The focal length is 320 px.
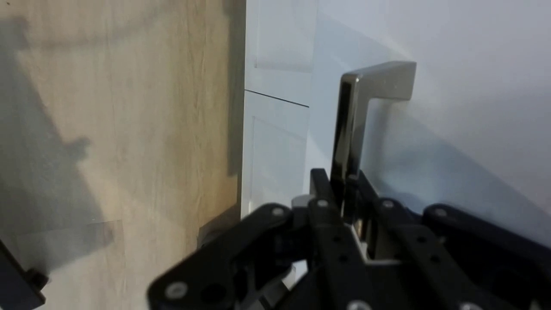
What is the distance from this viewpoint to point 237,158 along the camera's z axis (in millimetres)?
958

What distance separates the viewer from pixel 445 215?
117 millimetres

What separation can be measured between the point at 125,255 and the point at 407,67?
0.925m

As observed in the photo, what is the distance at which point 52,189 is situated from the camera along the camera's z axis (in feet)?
2.448

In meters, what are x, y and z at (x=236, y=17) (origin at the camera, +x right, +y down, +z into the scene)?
(-0.109, -0.367, 0.834)

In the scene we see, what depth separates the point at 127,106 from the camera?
0.770 meters

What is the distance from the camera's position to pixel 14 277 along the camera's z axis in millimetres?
690

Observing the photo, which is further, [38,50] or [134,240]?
[134,240]

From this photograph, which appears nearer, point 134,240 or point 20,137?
point 20,137

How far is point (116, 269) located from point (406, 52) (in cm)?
95.3

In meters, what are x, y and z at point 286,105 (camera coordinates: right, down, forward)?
(0.018, -0.097, 0.611)

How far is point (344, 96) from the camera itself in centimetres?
14.2

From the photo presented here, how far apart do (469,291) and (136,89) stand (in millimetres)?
820

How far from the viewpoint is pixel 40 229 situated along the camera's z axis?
2.489 feet

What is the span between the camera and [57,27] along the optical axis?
66.6cm

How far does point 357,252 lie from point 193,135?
2.705 feet

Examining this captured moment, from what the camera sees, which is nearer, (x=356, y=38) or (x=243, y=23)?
(x=356, y=38)
